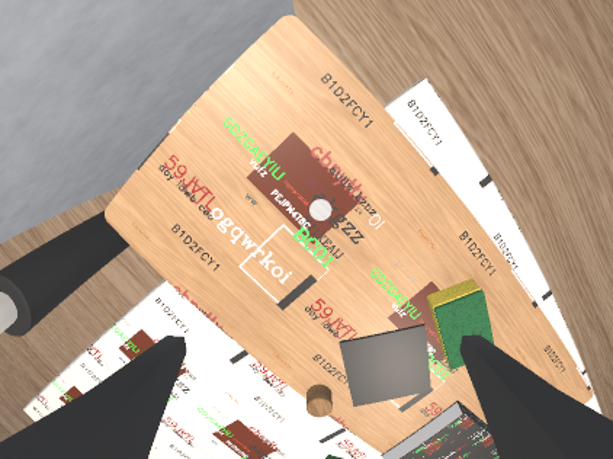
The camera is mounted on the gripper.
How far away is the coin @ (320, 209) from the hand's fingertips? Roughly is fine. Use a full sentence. The separation between the fingertips and the coin @ (320, 209) measures 25 cm.
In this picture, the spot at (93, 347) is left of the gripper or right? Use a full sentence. In this image, the spot at (93, 347) sits on the gripper's left.
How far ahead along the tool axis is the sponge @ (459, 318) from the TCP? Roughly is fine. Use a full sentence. Moving straight along its axis, the tool tip reaches the level of the sponge @ (459, 318) after 22 cm.
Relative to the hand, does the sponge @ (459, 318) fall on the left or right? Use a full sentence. For alignment with the sponge @ (459, 318), the direction of travel is right.
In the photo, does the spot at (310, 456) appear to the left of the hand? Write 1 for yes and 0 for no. 1
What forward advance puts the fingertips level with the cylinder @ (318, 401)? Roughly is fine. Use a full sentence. Measured along the approach axis, the fingertips are short of the cylinder @ (318, 401) by 23 cm.
